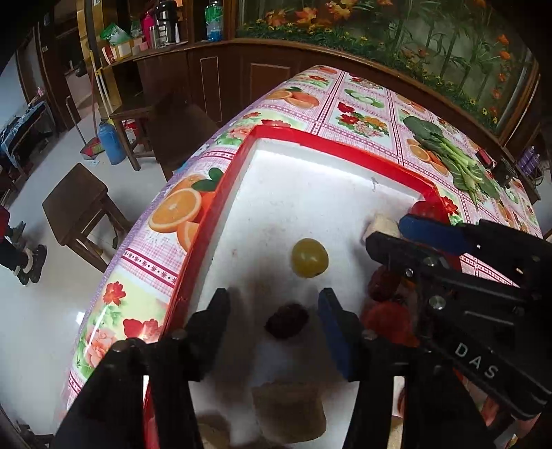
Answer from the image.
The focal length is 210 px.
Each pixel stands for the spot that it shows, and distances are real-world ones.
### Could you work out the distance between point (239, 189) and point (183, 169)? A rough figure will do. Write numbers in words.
Eight centimetres

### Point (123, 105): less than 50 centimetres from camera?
No

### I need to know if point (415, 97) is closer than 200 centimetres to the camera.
Yes

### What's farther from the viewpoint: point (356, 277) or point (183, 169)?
Point (183, 169)

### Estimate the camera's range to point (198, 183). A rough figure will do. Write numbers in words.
Seventeen centimetres

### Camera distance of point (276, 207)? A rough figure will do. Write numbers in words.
Seventeen centimetres

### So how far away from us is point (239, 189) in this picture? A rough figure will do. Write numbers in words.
Seventeen centimetres

